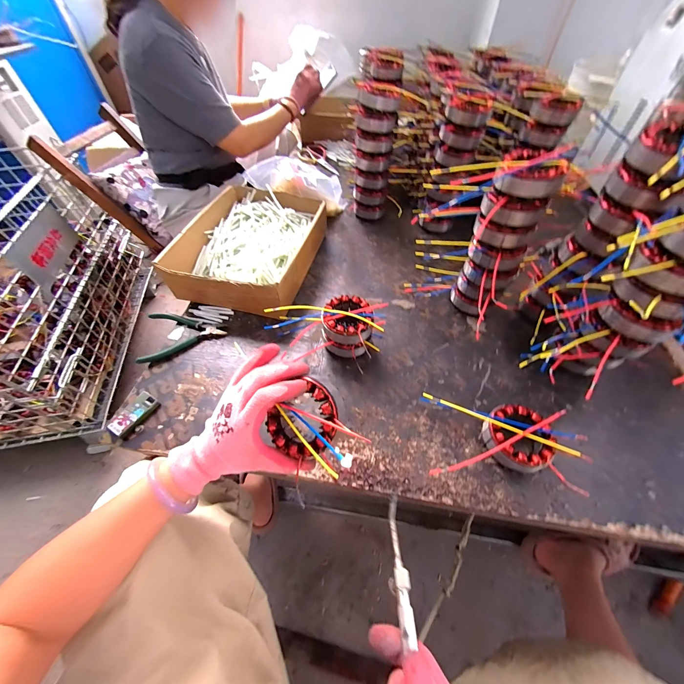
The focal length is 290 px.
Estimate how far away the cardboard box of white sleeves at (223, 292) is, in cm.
63.2
